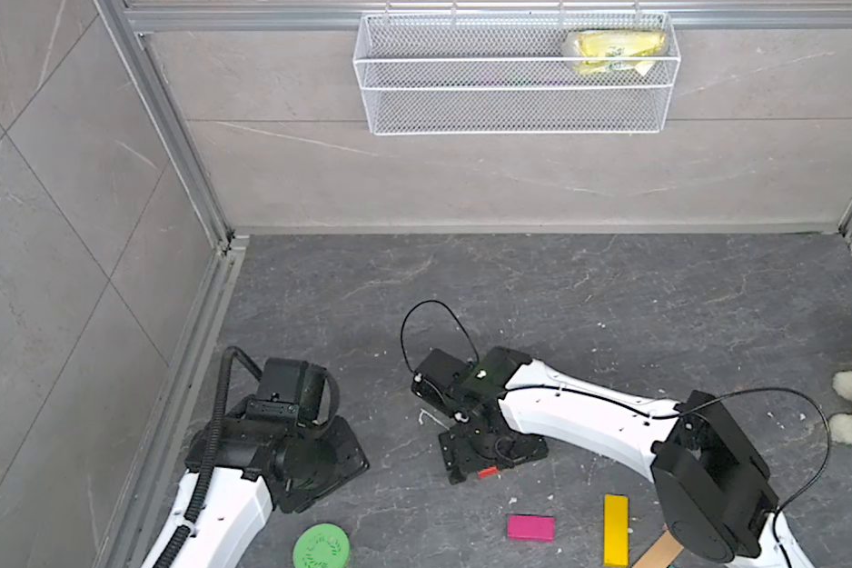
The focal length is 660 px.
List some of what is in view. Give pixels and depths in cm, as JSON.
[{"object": "yellow block", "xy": [615, 536], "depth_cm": 86.1}, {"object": "magenta block", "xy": [530, 529], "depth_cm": 88.1}, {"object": "green lid jar", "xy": [321, 553], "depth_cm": 81.8}, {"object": "white wire basket", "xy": [565, 77], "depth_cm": 90.8}]
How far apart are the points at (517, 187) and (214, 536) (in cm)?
83.0
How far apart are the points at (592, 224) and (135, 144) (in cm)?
77.5
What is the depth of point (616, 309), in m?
1.119
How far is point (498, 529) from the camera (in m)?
0.883
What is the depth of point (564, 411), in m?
0.631
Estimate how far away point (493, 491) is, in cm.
91.9
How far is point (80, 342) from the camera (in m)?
0.871
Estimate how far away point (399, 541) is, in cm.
87.5
